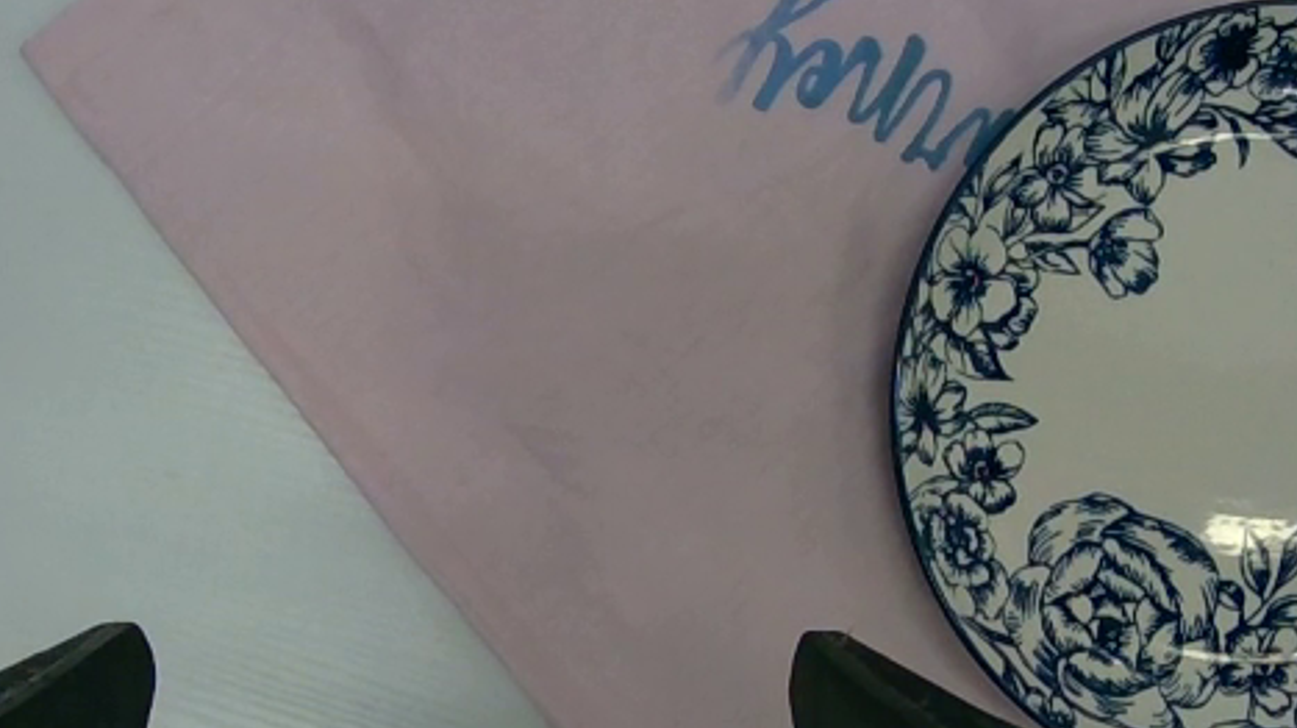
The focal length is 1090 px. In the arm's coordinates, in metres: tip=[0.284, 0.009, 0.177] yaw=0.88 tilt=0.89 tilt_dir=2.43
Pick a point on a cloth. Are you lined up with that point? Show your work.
Cloth: pixel (556, 148)
Spot straight below the gripper: (482, 591)
Error right in the picture ~ 0.021 m
Error up in the picture ~ 0.125 m
Picture right, in the arm's axes = (cos(yaw), sin(yaw)) = (cos(0.88), sin(0.88)) = (0.637, 0.771)
Picture up, in the arm's axes = (-sin(yaw), cos(yaw)) = (-0.771, 0.637)
Move = error right * picture right + error up * picture up = 0.021 * (0.637, 0.771) + 0.125 * (-0.771, 0.637) = (-0.083, 0.096) m
Target = tip + move = (0.284, 0.009) + (-0.083, 0.096) = (0.201, 0.105) m
Distance to move = sqrt((-0.083)**2 + 0.096**2) = 0.127 m
Lined up (within 0.02 m)? 0.127 >= 0.02, so no
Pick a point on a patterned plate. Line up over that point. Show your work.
Patterned plate: pixel (1153, 368)
Spot straight below the gripper: (482, 591)
Error right in the picture ~ 0.189 m
Error up in the picture ~ 0.064 m
Picture right, in the arm's axes = (cos(yaw), sin(yaw)) = (cos(0.88), sin(0.88)) = (0.637, 0.771)
Picture up, in the arm's axes = (-sin(yaw), cos(yaw)) = (-0.771, 0.637)
Move = error right * picture right + error up * picture up = 0.189 * (0.637, 0.771) + 0.064 * (-0.771, 0.637) = (0.071, 0.186) m
Target = tip + move = (0.284, 0.009) + (0.071, 0.186) = (0.355, 0.195) m
Distance to move = sqrt(0.071**2 + 0.186**2) = 0.199 m
Lined up before the move (within 0.02 m)? 0.199 >= 0.02, so no
